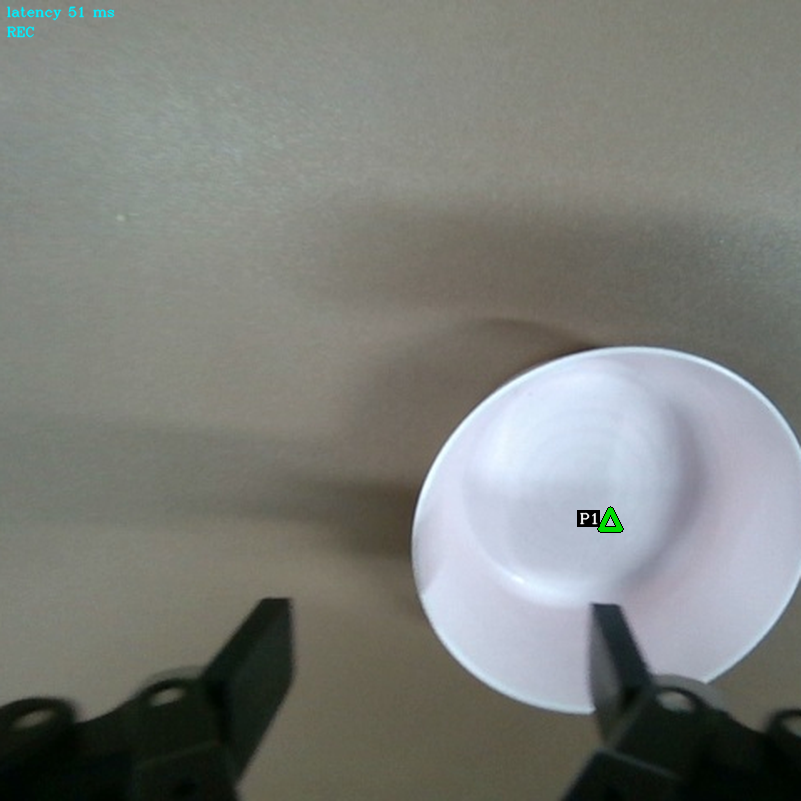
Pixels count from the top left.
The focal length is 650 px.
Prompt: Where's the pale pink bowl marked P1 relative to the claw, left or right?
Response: Right.

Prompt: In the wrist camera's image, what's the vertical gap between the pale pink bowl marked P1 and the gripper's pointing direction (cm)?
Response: Up 1.6 centimetres.

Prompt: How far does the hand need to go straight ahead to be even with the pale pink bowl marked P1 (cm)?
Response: 6.8 centimetres.

